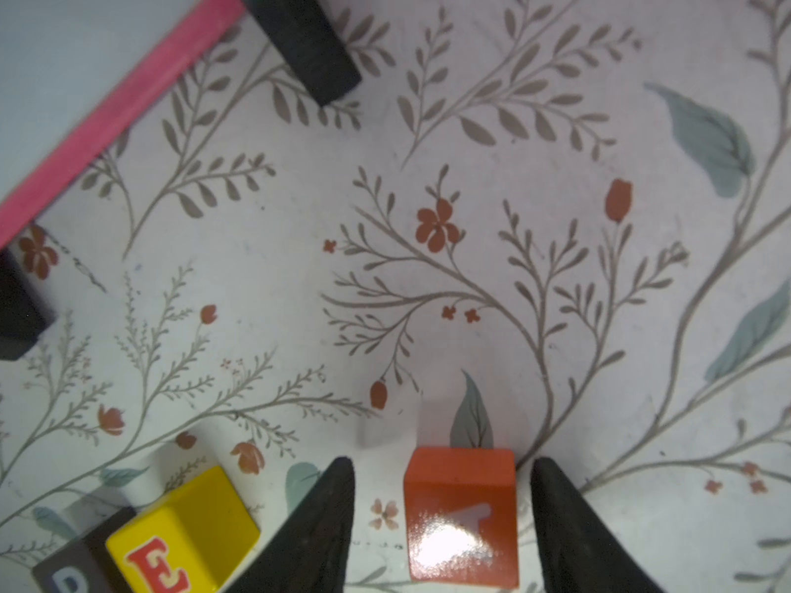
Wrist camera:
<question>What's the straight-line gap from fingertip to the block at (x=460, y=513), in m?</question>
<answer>Measured from the fingertips, the block at (x=460, y=513) is 0.010 m away.</answer>
